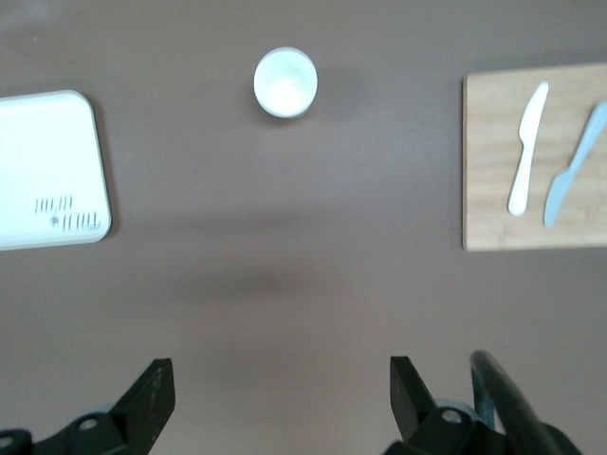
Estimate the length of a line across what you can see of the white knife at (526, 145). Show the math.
Real size ≈ 17.0 cm
Endpoints: (514, 214), (538, 86)
Size in pixels = √((538 − 514)² + (214 − 86)²) = 130 px
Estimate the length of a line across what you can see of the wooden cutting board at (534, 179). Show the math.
Real size ≈ 23.9 cm
Endpoints: (534, 69), (534, 247)
Size in pixels = 247 − 69 = 178 px
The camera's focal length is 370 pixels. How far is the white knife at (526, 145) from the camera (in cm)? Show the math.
Distance from the camera = focal length × real size ÷ size in pixels = 370 × 17.0 ÷ 130 = 48.4 cm
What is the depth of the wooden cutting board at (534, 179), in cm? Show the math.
Distance from the camera = focal length × real size ÷ size in pixels = 370 × 23.9 ÷ 178 = 49.7 cm
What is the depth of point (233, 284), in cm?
56.3
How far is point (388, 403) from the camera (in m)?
0.573
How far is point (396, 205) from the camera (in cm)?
52.9
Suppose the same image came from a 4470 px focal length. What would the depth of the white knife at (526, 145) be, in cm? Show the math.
Distance from the camera = focal length × real size ÷ size in pixels = 4470 × 17.0 ÷ 130 = 584.5 cm
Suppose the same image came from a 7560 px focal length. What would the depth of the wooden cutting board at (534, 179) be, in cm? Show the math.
Distance from the camera = focal length × real size ÷ size in pixels = 7560 × 23.9 ÷ 178 = 1015.1 cm
